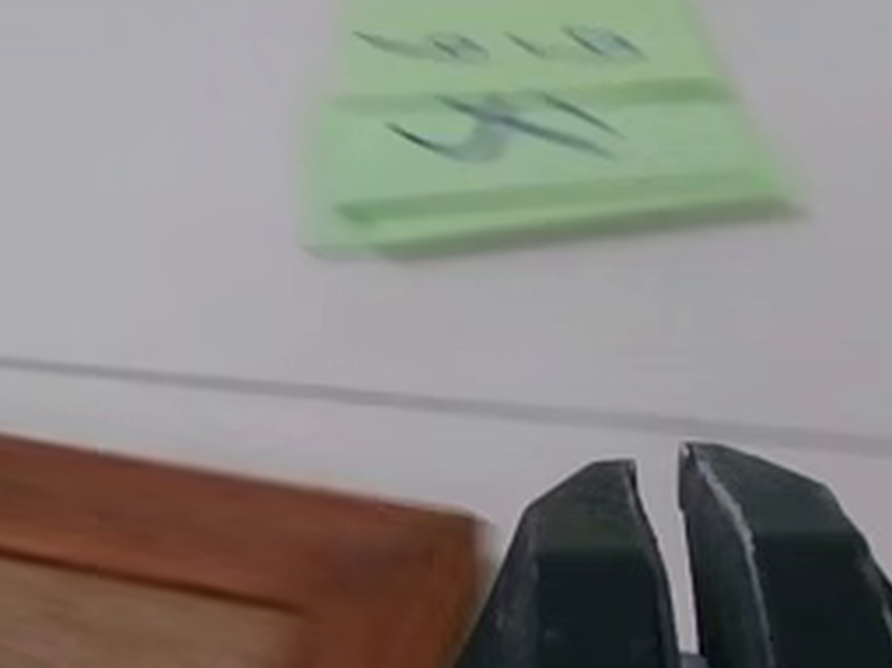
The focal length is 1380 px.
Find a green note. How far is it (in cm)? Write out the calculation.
Pixel: (627, 40)
Edge pixels: (340, 45), (704, 39)
Size in the image = sqrt((704 - 340)^2 + (45 - 39)^2) = 364 px
Physical size: about 7.9 cm
Depth = focal length * physical size / size in the image = 1380 * 7.9 / 364 = 30.0 cm
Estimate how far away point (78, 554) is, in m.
0.175
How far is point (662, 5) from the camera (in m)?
0.314
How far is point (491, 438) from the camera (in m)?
0.205
